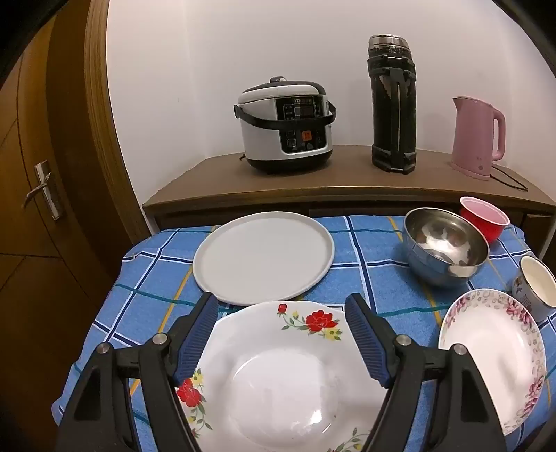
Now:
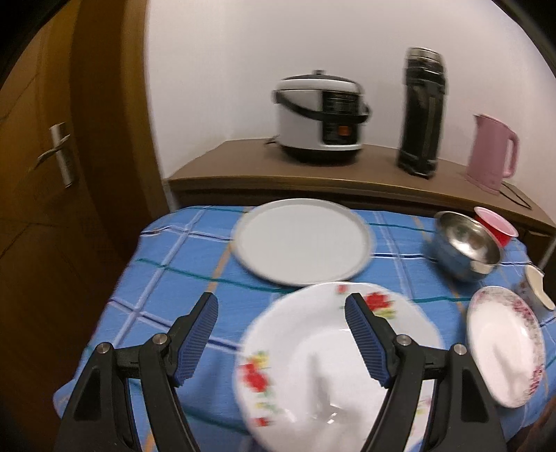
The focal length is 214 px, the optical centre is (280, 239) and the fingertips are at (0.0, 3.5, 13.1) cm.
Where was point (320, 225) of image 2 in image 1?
[281, 239]
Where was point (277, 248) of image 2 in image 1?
[234, 267]
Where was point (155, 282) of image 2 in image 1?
[127, 305]
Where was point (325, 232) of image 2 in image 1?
[285, 245]
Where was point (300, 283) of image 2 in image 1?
[248, 302]
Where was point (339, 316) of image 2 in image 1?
[282, 337]
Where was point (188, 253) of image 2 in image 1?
[157, 277]
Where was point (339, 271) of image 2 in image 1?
[295, 286]
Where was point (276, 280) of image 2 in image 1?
[226, 300]
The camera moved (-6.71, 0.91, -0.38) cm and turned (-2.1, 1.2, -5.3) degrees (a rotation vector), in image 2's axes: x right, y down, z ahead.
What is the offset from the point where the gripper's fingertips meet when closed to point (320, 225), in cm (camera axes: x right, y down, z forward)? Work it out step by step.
Match in image 1: (281, 239)
Lens distortion: small
Without the rotation = (281, 239) rotated by (2.1, -1.2, 5.3) degrees = (277, 231)
Parallax in x = 277 - 320 = -43 px
Pixels from centre = 277 - 280 = -3 px
Depth = (focal length * move right - pixels from centre * move ahead) / parallax = (214 * (-6.71) - (-3) * (-0.38)) / (-43) = (-1435.94 - 1.14) / (-43) = -1437.08 / (-43) = 33.4 cm
Right of the camera ~ 6.4 cm
Down from the camera ~ -2.1 cm
From the fingertips = (right, down, depth) - fingertips = (6.4, -2.1, 33.4) - (0.0, 3.5, 13.1) = (6.4, -5.6, 20.3) cm
Between the fingers? no
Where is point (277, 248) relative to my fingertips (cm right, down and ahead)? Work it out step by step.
Match in image 1: (234, 267)
Lens distortion: small
Without the rotation = (234, 267) rotated by (2.1, -1.2, 5.3) degrees = (227, 255)
Parallax in x = 227 - 277 = -50 px
Pixels from centre = 227 - 280 = -53 px
Depth = (focal length * move right - pixels from centre * move ahead) / parallax = (214 * (-6.71) - (-53) * (-0.38)) / (-50) = (-1435.94 - 20.14) / (-50) = -1456.08 / (-50) = 29.1 cm
Right of the camera = (x - centre x) * depth / focal length = (277 - 280) * 29.1 / 214 = -0.4 cm
Down from the camera = (y - centre y) * depth / focal length = (248 - 239) * 29.1 / 214 = 1.2 cm
From the fingertips = (right, down, depth) - fingertips = (-0.4, 1.2, 29.1) - (0.0, 3.5, 13.1) = (-0.4, -2.3, 16.0) cm
Between the fingers? no
